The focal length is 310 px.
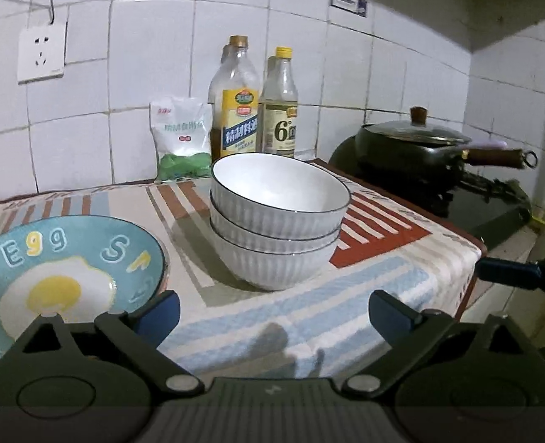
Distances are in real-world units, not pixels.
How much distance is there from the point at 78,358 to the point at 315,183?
0.271 m

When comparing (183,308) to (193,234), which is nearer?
(183,308)

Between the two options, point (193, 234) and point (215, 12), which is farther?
point (215, 12)

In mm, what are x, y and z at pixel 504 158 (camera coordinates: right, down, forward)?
(390, -105, 404)

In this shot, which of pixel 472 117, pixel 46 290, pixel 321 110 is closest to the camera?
pixel 46 290

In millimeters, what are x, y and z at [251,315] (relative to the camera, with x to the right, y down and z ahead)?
(-18, 78, 250)

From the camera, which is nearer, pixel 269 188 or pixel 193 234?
pixel 269 188

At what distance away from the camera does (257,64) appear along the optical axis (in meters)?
0.561

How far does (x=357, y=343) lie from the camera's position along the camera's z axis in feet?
0.812

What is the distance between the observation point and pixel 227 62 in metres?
0.500

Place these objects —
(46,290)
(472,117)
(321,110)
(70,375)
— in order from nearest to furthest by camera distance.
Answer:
(70,375), (46,290), (321,110), (472,117)

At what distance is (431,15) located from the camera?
728 mm

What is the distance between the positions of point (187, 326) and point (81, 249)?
0.138m

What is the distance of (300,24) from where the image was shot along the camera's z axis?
56.1 centimetres

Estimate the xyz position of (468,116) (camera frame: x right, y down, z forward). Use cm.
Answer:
(78.4, -41.7, 100.7)

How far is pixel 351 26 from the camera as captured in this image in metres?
0.619

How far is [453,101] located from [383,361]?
1.185m

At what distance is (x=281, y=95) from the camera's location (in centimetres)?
55.7

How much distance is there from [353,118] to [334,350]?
64.6 centimetres

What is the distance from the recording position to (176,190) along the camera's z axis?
1.600 ft

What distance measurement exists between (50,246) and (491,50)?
4.540 ft

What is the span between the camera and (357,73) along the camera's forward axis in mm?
688

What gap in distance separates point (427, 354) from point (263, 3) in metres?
0.641
